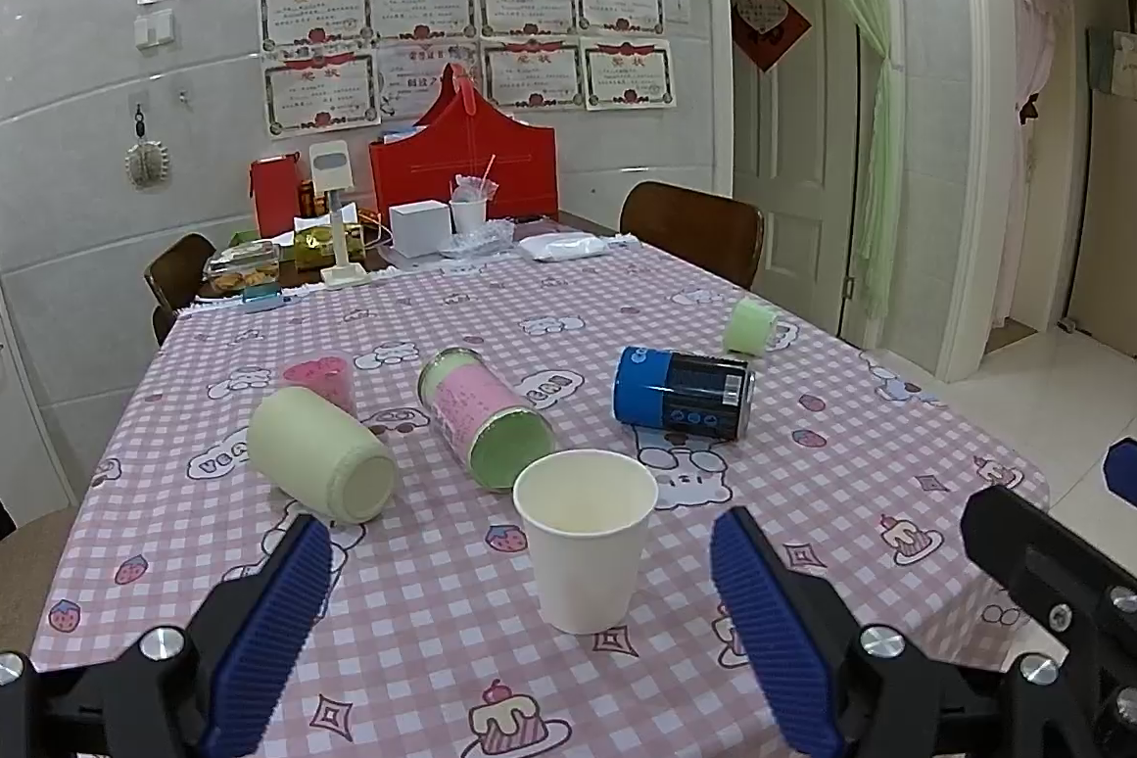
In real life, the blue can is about 4 inches long.
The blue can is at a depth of 19 inches.
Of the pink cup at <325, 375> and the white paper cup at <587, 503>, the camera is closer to the white paper cup.
